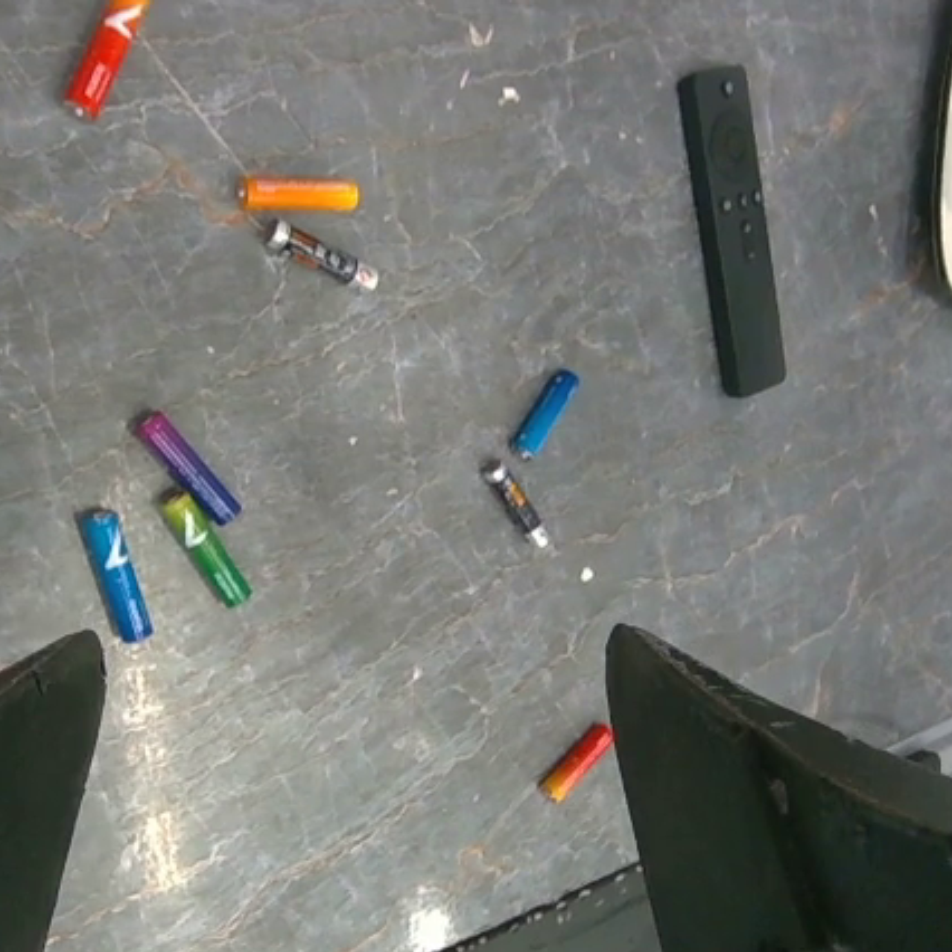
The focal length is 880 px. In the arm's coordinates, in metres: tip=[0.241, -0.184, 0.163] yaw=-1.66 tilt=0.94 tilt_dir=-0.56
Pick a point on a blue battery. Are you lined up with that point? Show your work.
Blue battery: pixel (526, 445)
Going straight down, the gripper lands at: (110, 575)
Gap right in the image ≈ 0.171 m
Gap up in the image ≈ 0.042 m
Image right, in the arm's axes = (cos(yaw), sin(yaw)) = (cos(-1.66), sin(-1.66)) = (-0.089, -0.996)
Image up, in the arm's axes = (-sin(yaw), cos(yaw)) = (0.996, -0.089)
Move = gap right * image right + gap up * image up = 0.171 * (-0.089, -0.996) + 0.042 * (0.996, -0.089) = (0.027, -0.174) m
Goal = tip + move = (0.241, -0.184) + (0.027, -0.174) = (0.268, -0.358) m
Distance to move = sqrt(0.027^2 + (-0.174)^2) = 0.176 m
Lined up (within 0.02 m)? 0.176 >= 0.02, so no
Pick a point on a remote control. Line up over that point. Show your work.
Remote control: pixel (716, 106)
Going straight down, the gripper lands at: (110, 575)
Gap right in the image ≈ 0.276 m
Gap up in the image ≈ 0.196 m
Image right, in the arm's axes = (cos(yaw), sin(yaw)) = (cos(-1.66), sin(-1.66)) = (-0.089, -0.996)
Image up, in the arm's axes = (-sin(yaw), cos(yaw)) = (0.996, -0.089)
Move = gap right * image right + gap up * image up = 0.276 * (-0.089, -0.996) + 0.196 * (0.996, -0.089) = (0.171, -0.292) m
Goal = tip + move = (0.241, -0.184) + (0.171, -0.292) = (0.412, -0.476) m
Distance to move = sqrt(0.171^2 + (-0.292)^2) = 0.338 m
Already lined up (within 0.02 m)? 0.338 >= 0.02, so no
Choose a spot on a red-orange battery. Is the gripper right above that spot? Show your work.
Red-orange battery: pixel (591, 747)
Going straight down, the gripper lands at: (110, 575)
Gap right in the image ≈ 0.216 m
Gap up in the image ≈ -0.093 m
Image right, in the arm's axes = (cos(yaw), sin(yaw)) = (cos(-1.66), sin(-1.66)) = (-0.089, -0.996)
Image up, in the arm's axes = (-sin(yaw), cos(yaw)) = (0.996, -0.089)
Move = gap right * image right + gap up * image up = 0.216 * (-0.089, -0.996) + (-0.093) * (0.996, -0.089) = (-0.112, -0.207) m
Goal = tip + move = (0.241, -0.184) + (-0.112, -0.207) = (0.129, -0.391) m
Distance to move = sqrt((-0.112)^2 + (-0.207)^2) = 0.235 m
Lined up (within 0.02 m)? 0.235 >= 0.02, so no
